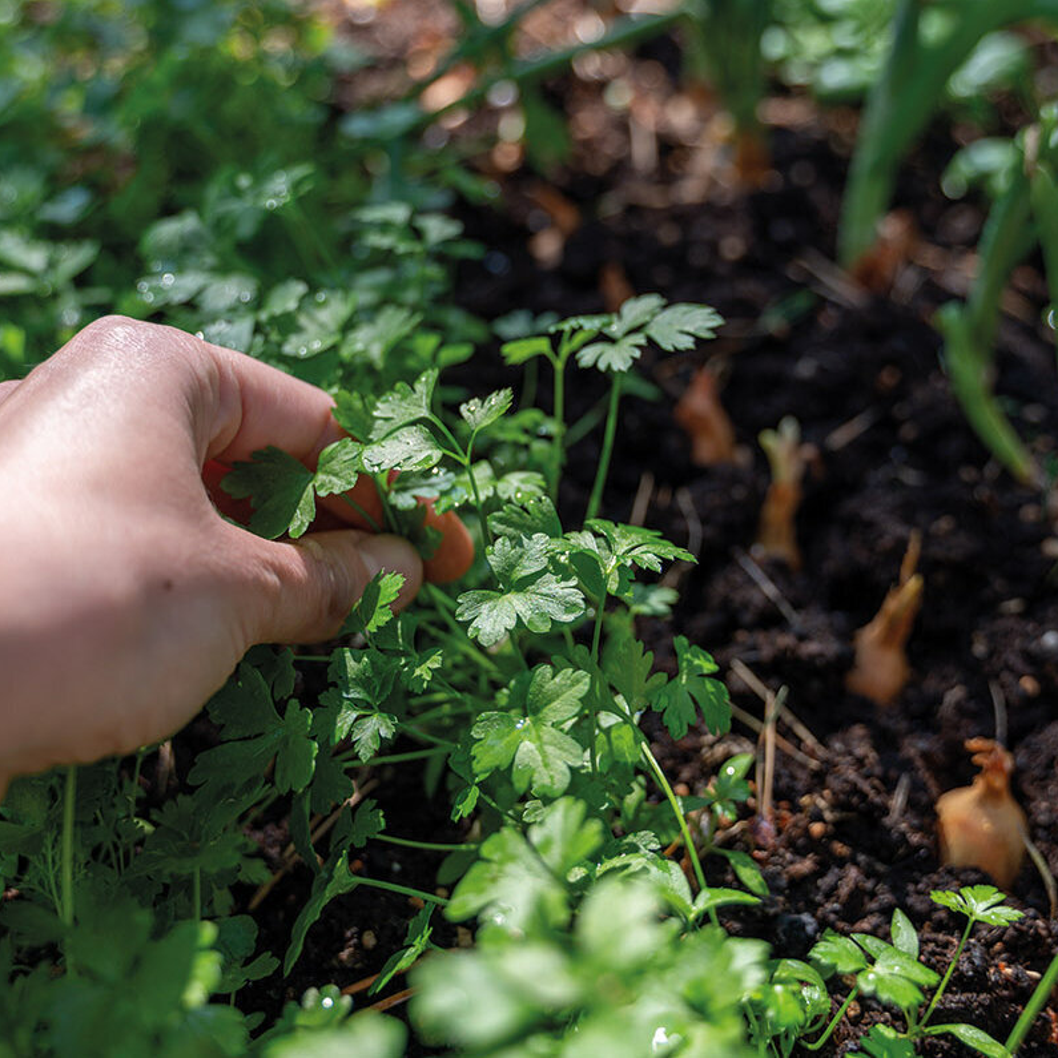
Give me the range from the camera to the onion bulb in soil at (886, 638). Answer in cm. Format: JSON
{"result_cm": 48.9}
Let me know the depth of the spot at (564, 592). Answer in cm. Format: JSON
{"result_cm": 37.3}
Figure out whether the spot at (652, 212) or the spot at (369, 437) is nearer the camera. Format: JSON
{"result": "spot at (369, 437)"}
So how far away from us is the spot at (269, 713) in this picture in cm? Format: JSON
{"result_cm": 37.3}
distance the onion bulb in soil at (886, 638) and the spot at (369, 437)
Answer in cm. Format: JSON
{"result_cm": 19.2}
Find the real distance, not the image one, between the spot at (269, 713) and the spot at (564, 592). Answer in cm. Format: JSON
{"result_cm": 7.8}
